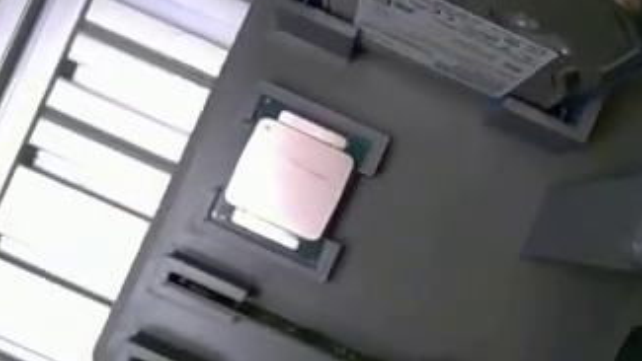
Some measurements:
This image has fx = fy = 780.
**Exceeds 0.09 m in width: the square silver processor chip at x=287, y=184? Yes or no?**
no

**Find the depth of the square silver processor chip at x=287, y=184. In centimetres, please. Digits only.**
30.8

